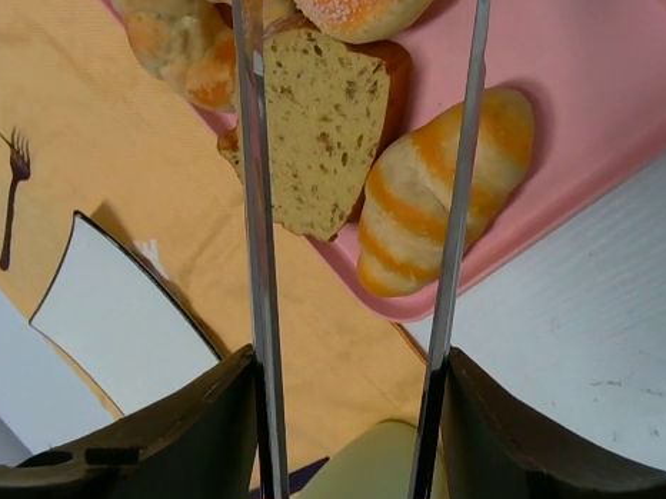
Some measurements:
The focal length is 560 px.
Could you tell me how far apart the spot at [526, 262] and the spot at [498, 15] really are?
11.6 centimetres
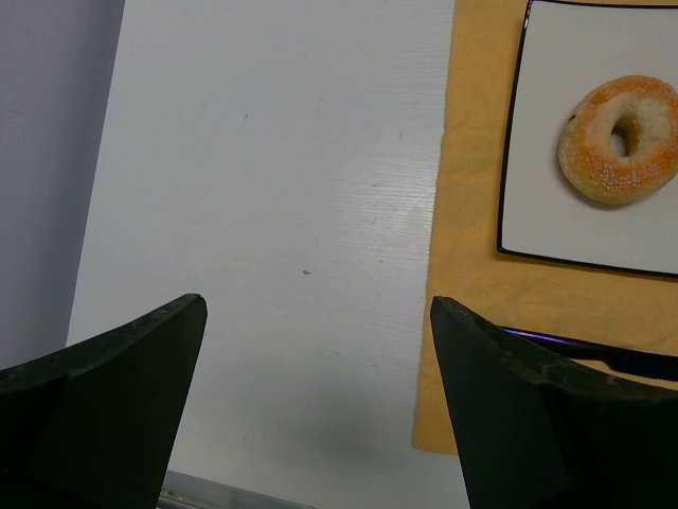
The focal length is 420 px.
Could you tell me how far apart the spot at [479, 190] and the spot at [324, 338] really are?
18.9 centimetres
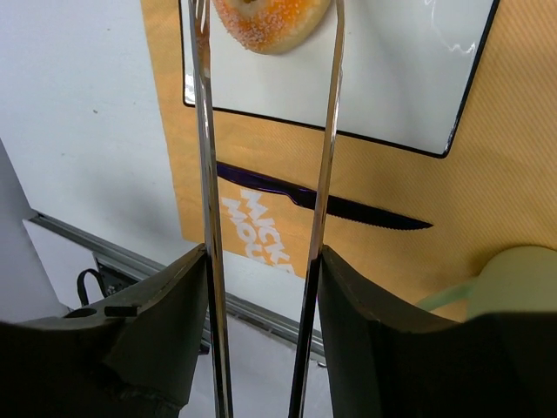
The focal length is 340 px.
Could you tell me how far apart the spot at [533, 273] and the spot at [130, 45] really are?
37.5 centimetres
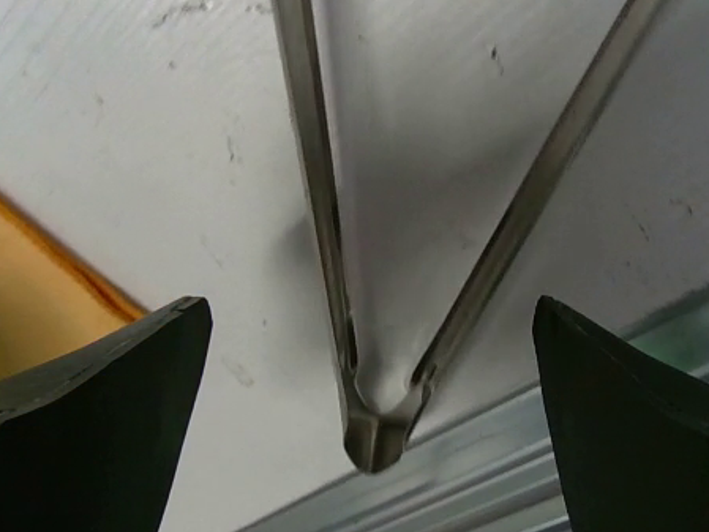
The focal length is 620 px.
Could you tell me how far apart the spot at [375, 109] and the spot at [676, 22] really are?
7.0 centimetres
